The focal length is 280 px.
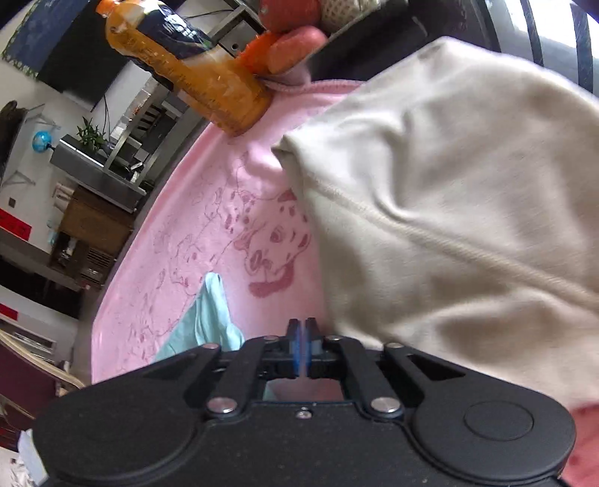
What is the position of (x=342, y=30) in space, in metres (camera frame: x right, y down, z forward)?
(0.043, -0.262, 0.239)

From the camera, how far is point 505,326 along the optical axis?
0.268 feet

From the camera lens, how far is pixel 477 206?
3.97 inches

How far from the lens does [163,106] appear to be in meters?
1.622

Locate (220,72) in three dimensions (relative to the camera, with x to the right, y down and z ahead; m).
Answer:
(-0.104, -0.227, 0.274)

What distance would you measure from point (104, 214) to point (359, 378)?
233.6cm

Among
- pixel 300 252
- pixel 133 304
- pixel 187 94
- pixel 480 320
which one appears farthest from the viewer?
pixel 133 304

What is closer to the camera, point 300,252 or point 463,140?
point 463,140

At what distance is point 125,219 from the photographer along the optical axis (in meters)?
1.909

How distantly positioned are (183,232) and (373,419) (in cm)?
33.5

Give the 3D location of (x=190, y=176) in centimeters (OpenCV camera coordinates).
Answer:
(-18.0, -12.9, 40.1)

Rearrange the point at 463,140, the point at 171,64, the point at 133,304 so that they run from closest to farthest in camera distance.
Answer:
the point at 463,140, the point at 171,64, the point at 133,304

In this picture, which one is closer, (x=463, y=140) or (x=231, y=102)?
(x=463, y=140)

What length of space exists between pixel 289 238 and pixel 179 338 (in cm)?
14.0

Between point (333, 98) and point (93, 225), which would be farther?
point (93, 225)

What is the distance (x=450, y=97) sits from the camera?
0.396ft

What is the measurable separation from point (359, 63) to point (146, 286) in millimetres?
408

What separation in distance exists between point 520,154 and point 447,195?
4.3 cm

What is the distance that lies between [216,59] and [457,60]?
27.1 centimetres

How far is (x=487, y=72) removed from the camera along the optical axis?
0.107m

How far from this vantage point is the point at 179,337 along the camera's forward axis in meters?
0.232

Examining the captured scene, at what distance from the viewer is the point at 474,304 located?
0.300 feet

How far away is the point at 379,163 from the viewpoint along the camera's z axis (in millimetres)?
140
